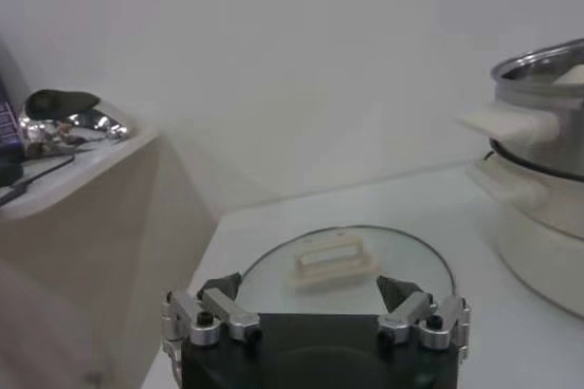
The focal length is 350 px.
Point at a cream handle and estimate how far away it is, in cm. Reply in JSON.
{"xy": [510, 123], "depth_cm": 28.6}
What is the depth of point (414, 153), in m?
0.685
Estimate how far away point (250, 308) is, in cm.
45.3
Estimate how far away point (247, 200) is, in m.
0.748
